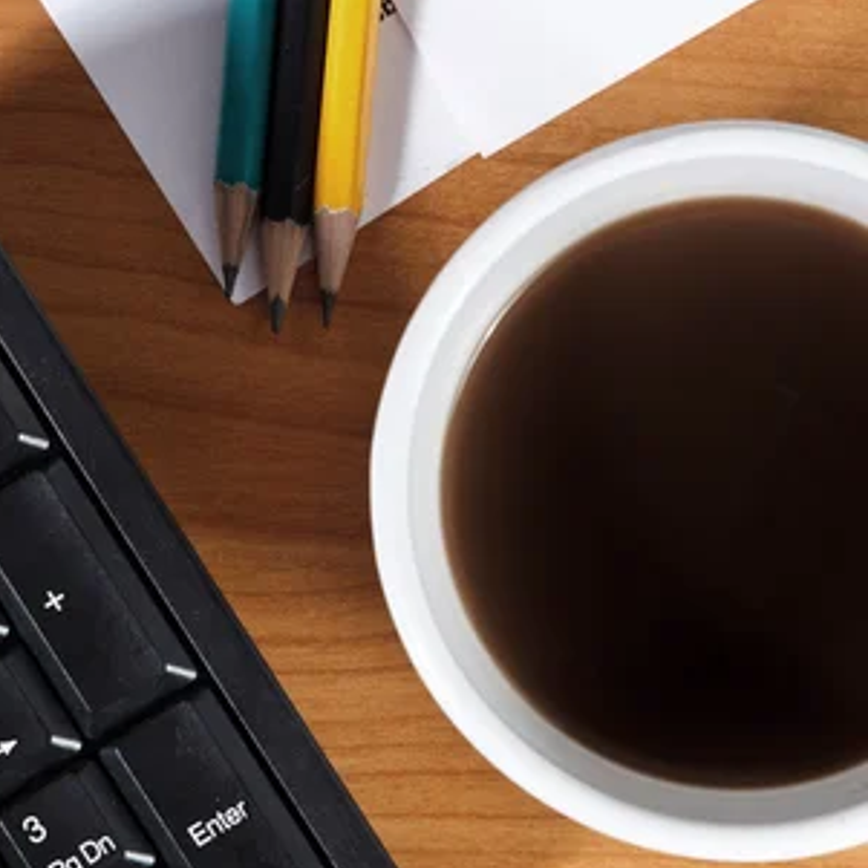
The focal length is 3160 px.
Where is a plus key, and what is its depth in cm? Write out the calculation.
Location: (76, 598)
Edge pixels: (7, 488), (145, 707)
Size in the image = √((145 - 7)² + (707 - 488)²) = 259 px
True size ≈ 3.5 cm
Distance from the camera = focal length × true size / size in the image = 3160 × 3.5 / 259 = 42.7 cm
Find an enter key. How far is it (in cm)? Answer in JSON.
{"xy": [223, 829], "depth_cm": 42.8}
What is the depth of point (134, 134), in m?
0.476
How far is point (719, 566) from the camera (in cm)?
45.8
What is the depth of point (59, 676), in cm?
42.7
